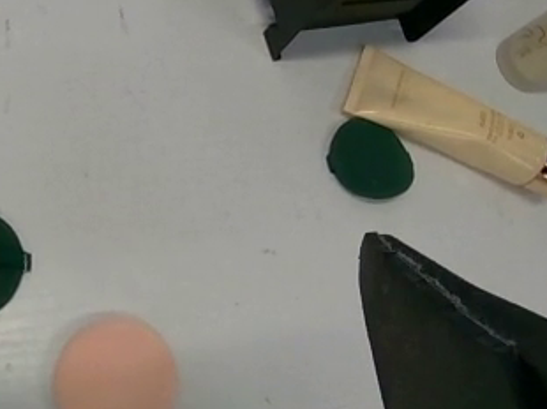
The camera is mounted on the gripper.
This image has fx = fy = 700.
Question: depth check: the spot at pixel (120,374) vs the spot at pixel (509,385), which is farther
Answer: the spot at pixel (120,374)

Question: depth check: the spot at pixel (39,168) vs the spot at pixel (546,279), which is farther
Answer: the spot at pixel (546,279)

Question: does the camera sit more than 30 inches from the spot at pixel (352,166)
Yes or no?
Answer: no

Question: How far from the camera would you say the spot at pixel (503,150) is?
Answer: approx. 16.8 inches

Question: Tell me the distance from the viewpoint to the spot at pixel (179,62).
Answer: approx. 15.3 inches

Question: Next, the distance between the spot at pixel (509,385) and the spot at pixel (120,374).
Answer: approx. 10.8 inches

